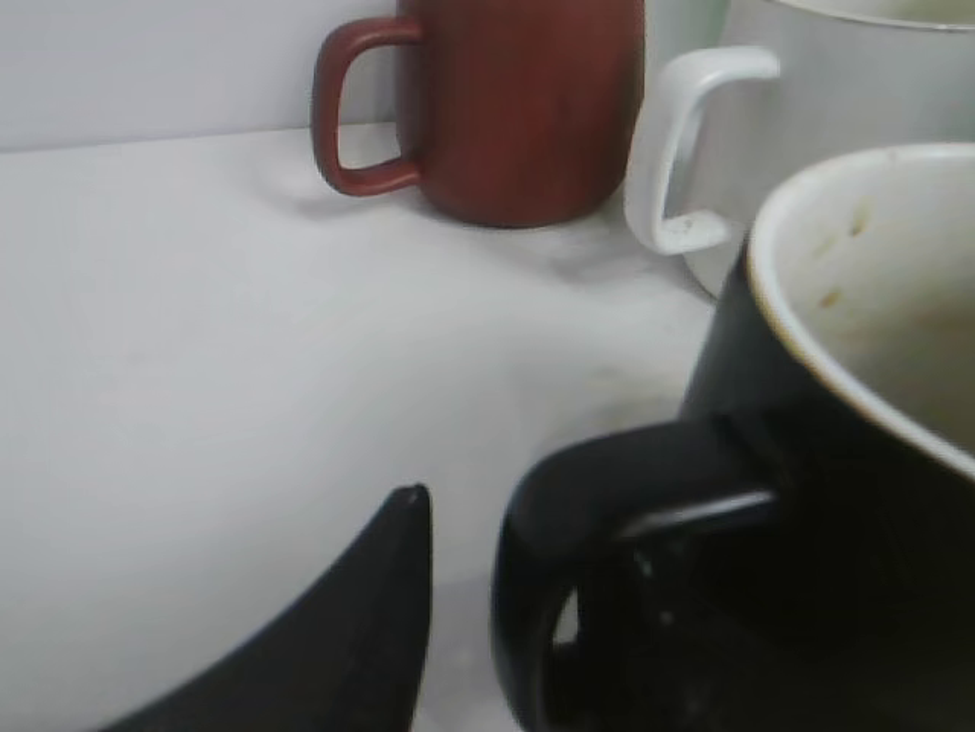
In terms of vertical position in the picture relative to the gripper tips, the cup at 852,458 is further up.
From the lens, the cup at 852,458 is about 7.7 centimetres away.
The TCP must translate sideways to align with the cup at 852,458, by 3.5 centimetres right.
